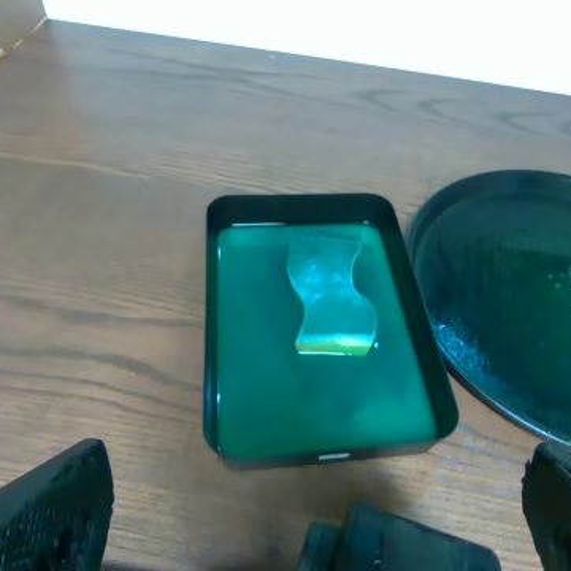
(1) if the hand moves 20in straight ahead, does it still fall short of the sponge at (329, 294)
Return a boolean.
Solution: False
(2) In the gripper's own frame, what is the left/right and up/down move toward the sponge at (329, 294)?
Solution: Right by 0.4in, down by 5.4in
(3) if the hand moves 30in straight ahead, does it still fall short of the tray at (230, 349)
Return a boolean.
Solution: False
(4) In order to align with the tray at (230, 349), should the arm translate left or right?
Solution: left
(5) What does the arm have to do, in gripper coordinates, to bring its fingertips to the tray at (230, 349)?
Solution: Left by 2.9in, down by 6.7in, forward by 11.8in
